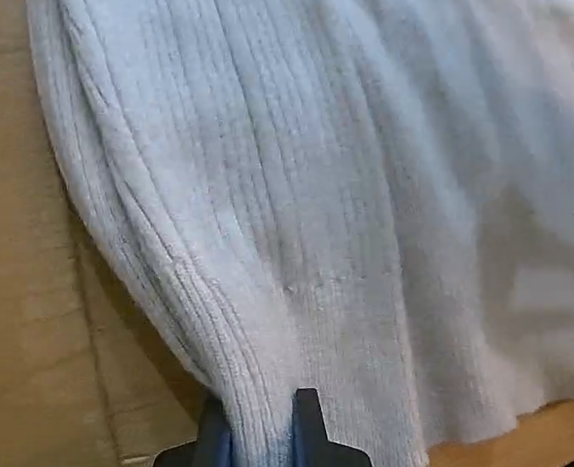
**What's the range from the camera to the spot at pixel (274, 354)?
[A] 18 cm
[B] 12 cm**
B

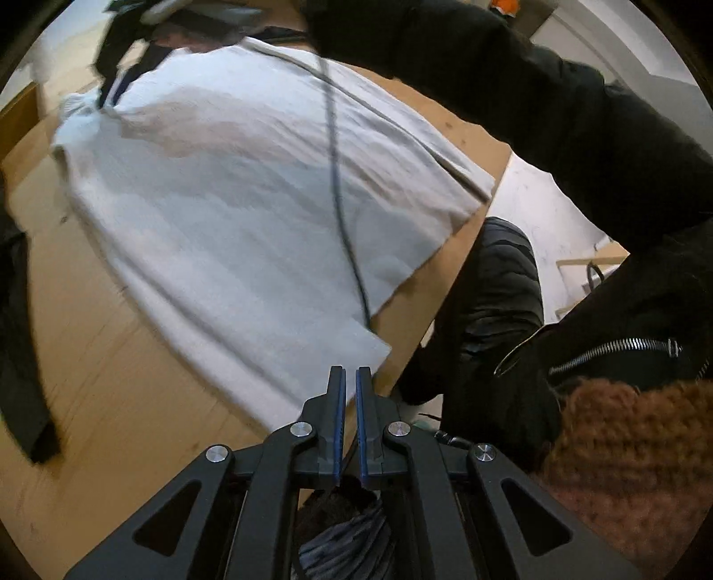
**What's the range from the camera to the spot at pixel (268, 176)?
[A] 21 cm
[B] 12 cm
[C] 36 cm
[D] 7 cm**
A

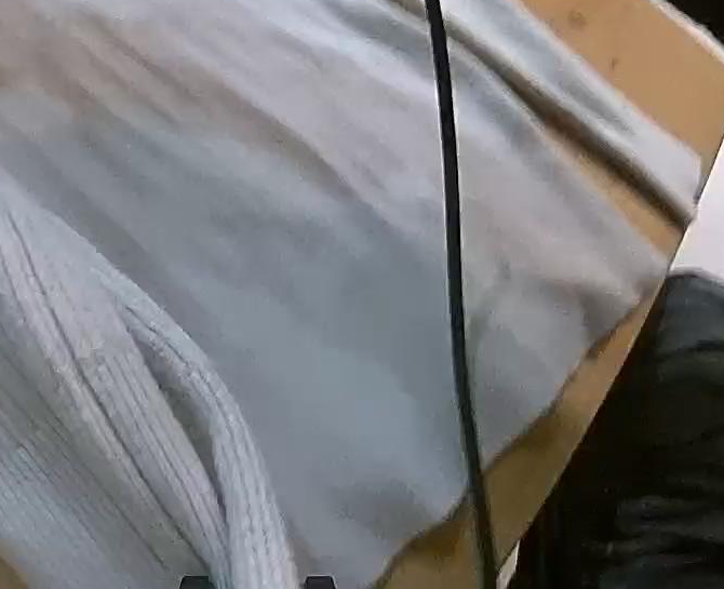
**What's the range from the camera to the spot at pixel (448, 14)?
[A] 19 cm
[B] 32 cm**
B

